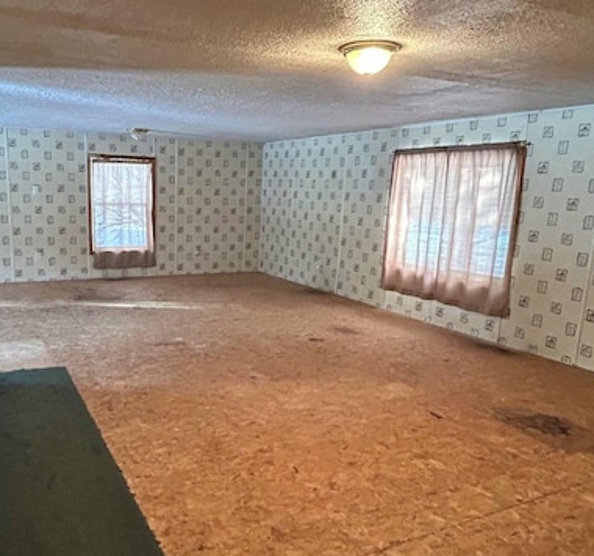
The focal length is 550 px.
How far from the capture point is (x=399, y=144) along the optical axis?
21.1ft

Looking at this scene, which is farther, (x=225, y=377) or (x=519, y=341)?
(x=519, y=341)

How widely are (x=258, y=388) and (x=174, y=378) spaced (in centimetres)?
63

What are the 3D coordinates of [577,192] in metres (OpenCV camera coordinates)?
(2.19, -0.67, 4.80)

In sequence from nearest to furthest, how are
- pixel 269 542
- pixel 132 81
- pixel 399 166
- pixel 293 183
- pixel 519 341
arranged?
pixel 269 542 → pixel 132 81 → pixel 519 341 → pixel 399 166 → pixel 293 183

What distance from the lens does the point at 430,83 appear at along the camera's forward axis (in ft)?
12.7

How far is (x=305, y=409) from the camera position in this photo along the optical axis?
355 cm

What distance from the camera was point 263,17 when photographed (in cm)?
239

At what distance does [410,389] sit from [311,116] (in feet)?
9.59

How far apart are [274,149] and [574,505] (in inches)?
269

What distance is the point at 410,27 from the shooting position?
256cm

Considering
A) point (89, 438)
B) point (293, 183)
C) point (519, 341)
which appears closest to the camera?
point (89, 438)

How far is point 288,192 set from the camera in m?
8.30

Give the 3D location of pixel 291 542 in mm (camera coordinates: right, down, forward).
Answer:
(-29, 1081, 2198)

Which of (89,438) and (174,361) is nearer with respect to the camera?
(89,438)

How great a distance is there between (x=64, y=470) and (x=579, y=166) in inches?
175

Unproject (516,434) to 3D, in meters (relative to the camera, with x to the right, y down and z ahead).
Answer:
(1.27, 0.93, 3.41)

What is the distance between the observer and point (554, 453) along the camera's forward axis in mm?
3216

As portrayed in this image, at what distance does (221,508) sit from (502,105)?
397 cm

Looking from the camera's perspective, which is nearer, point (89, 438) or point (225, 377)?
point (89, 438)

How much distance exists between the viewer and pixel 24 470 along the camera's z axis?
2528 mm

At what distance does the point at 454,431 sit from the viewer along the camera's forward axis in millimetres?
3377

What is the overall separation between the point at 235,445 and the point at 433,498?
1.04m
